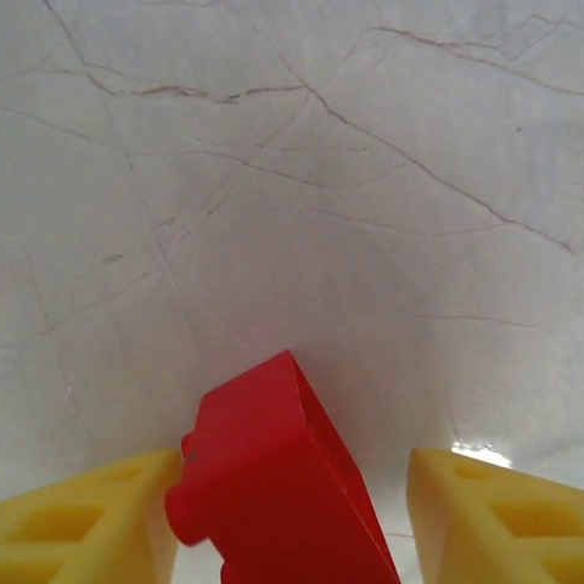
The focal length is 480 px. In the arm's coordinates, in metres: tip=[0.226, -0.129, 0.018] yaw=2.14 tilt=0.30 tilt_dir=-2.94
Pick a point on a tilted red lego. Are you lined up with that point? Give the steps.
Tilted red lego: pixel (275, 488)
Going straight down, the gripper lands at: (295, 474)
Gap right in the picture ≈ -0.005 m
Gap up in the picture ≈ 0.014 m, after correcting for the viewing angle (in raw pixels, the point is below the landing spot)
Picture right, in the arm's axes = (cos(yaw), sin(yaw)) = (cos(2.14), sin(2.14)) = (-0.539, 0.842)
Picture up, in the arm's axes = (-sin(yaw), cos(yaw)) = (-0.842, -0.539)
Move = gap right × picture right + gap up × picture up = -0.005 × (-0.539, 0.842) + 0.014 × (-0.842, -0.539) = (-0.009, -0.012) m
Target = tip + move = (0.226, -0.129) + (-0.009, -0.012) = (0.217, -0.141) m
Distance to move = √((-0.009)² + (-0.012)²) = 0.015 m
Lined up (within 0.02 m)? 0.015 < 0.02, so yes
